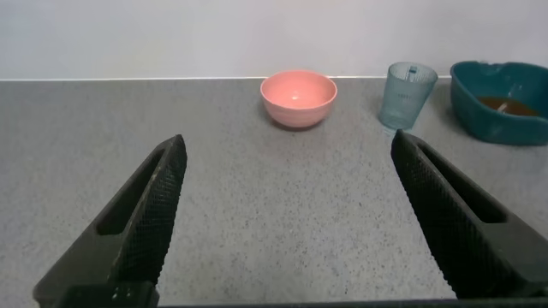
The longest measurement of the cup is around one hundred thirty-two millimetres.
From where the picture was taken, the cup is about four hundred ninety-nine millimetres away.
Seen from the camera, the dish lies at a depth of five hundred ninety-five millimetres.
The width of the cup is seventy-three millimetres.
